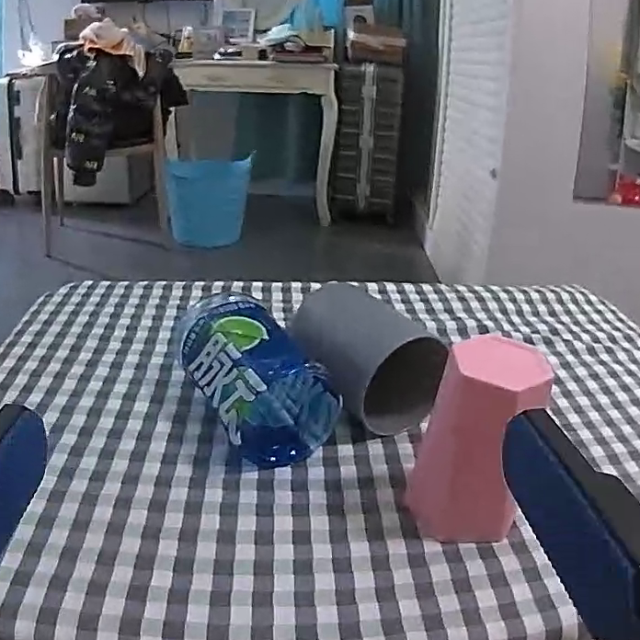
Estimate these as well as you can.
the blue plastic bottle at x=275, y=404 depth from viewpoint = 292 millimeters
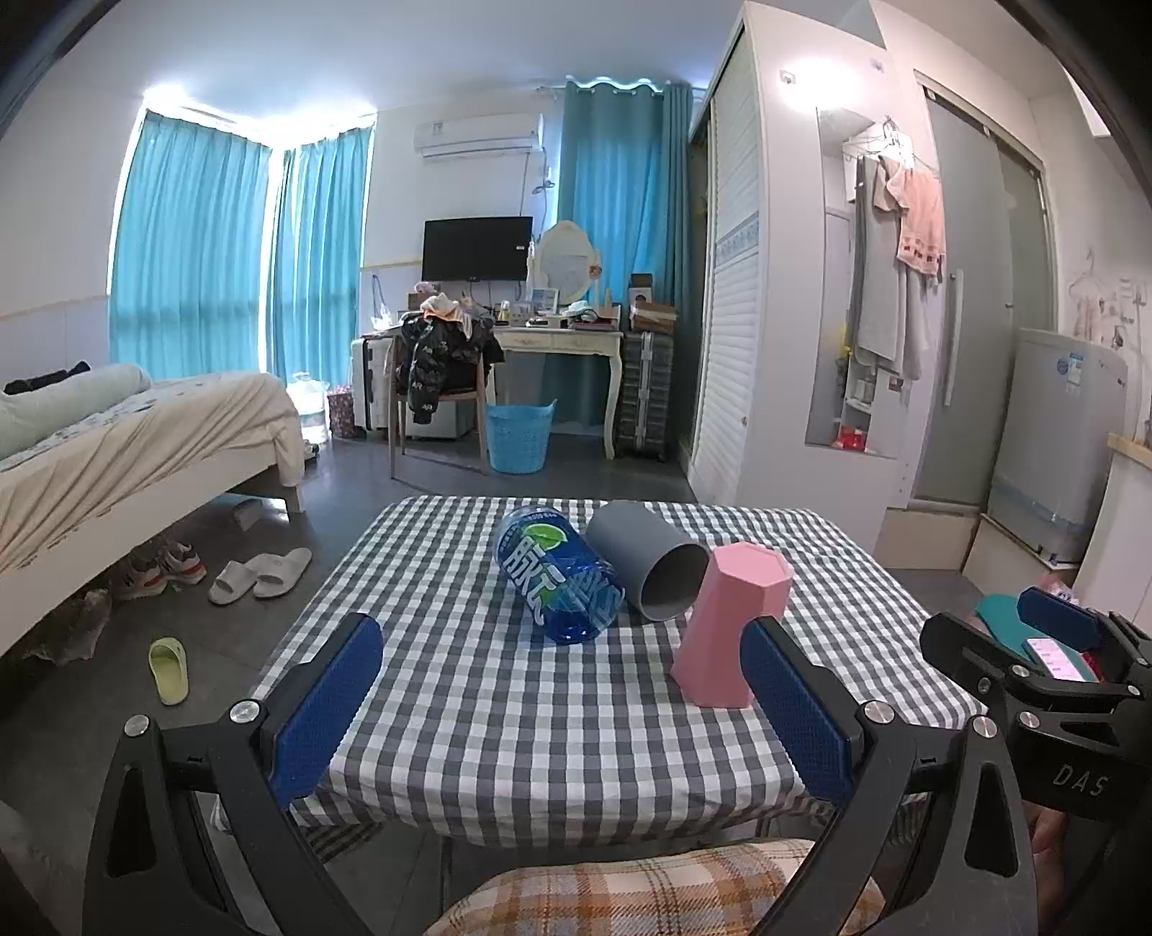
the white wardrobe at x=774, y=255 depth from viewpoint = 1037 millimeters
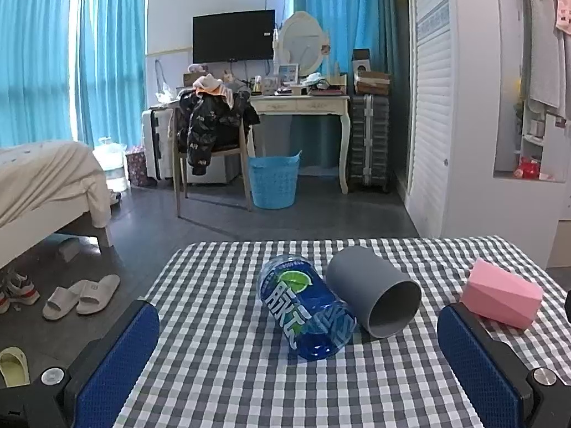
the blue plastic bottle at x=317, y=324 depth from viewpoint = 290 millimeters
